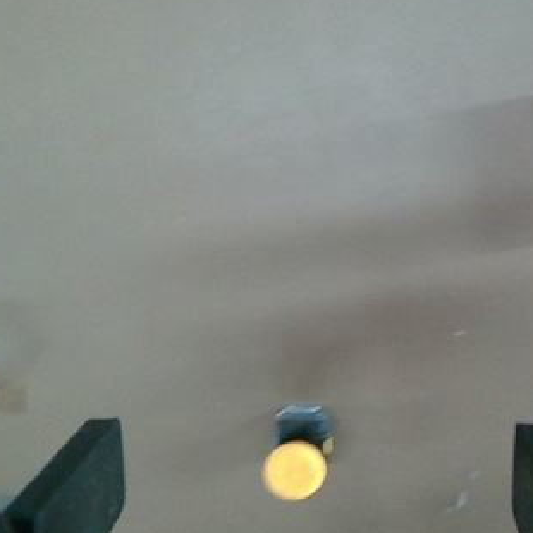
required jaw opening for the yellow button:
4.2 cm
